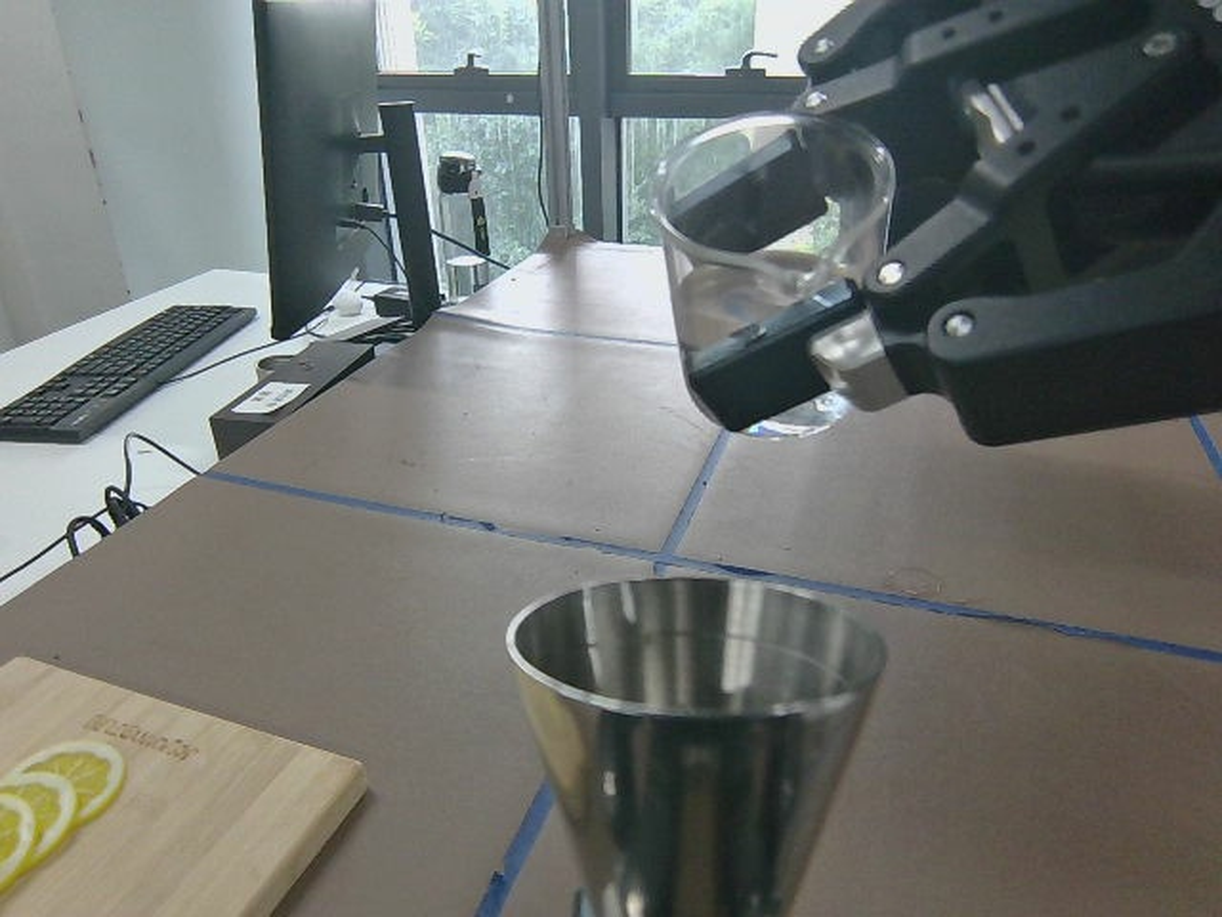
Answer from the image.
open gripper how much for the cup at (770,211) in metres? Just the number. 0.050
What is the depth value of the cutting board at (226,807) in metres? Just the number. 0.415
